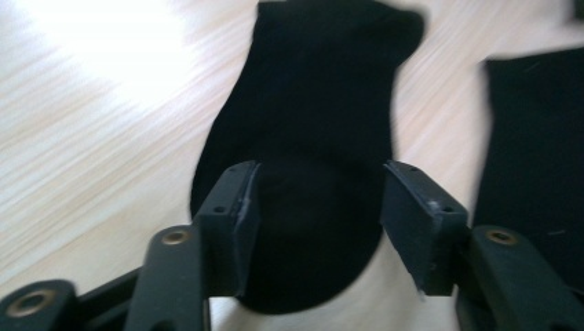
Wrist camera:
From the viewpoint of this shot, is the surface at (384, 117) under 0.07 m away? No
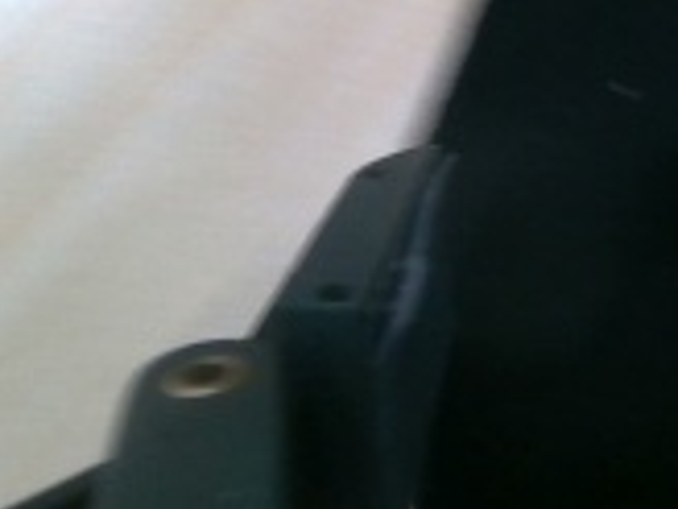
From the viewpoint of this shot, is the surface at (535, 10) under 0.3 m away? Yes
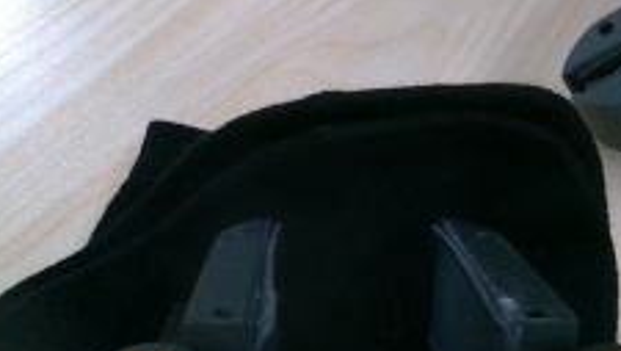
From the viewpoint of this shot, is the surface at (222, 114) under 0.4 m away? Yes
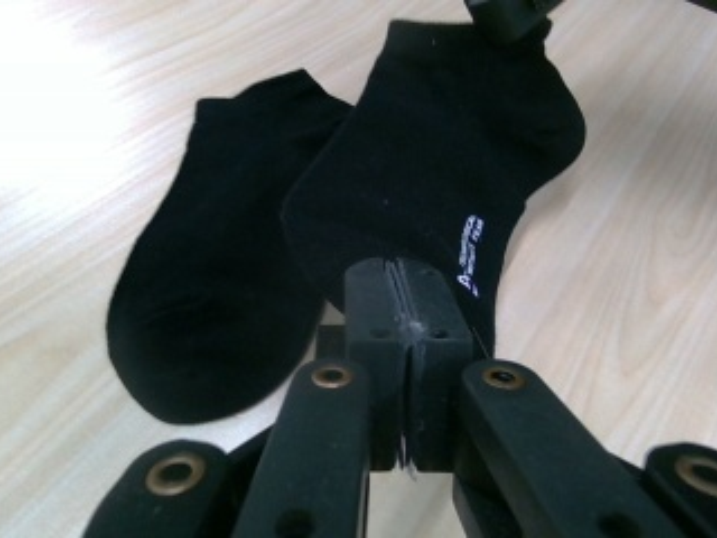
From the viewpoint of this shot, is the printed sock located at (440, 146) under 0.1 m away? No
